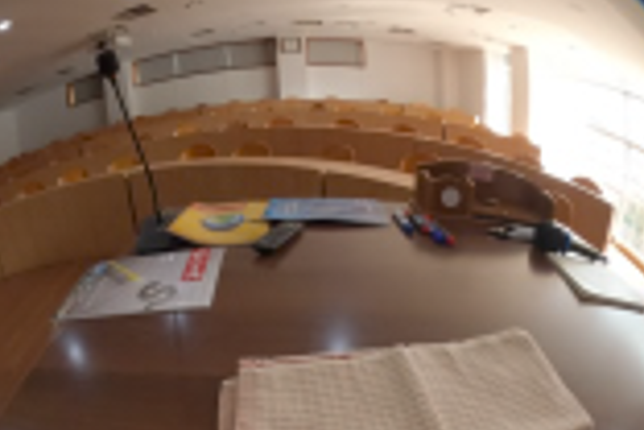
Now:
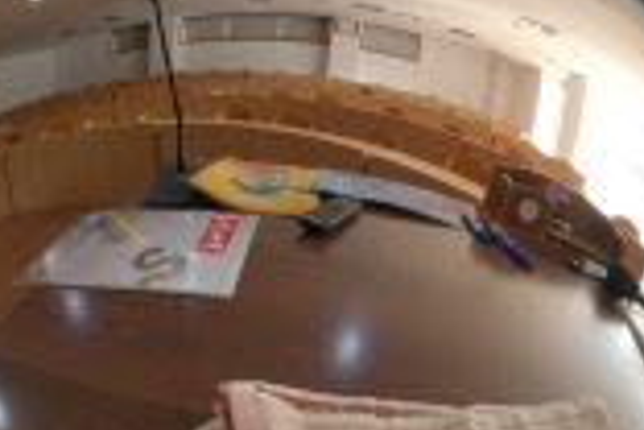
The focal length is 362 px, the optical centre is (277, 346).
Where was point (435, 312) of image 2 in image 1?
[357, 292]
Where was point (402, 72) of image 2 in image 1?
[350, 80]
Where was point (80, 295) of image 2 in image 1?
[103, 323]
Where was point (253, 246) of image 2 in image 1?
[222, 270]
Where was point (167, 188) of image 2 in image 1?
[151, 237]
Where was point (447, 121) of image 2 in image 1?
[398, 122]
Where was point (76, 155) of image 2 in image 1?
[54, 213]
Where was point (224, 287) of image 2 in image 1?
[205, 301]
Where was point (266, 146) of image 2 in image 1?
[230, 180]
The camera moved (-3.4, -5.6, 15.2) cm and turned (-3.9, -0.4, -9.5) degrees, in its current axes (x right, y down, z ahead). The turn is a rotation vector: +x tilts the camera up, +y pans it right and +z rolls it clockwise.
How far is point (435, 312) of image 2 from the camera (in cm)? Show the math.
Same point in image 1: (357, 292)
Lens distortion: too large to triangulate
Depth ≈ 35.7 cm
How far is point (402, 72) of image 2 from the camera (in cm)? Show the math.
Same point in image 1: (350, 80)
Lens distortion: too large to triangulate
Depth ≈ 500.6 cm
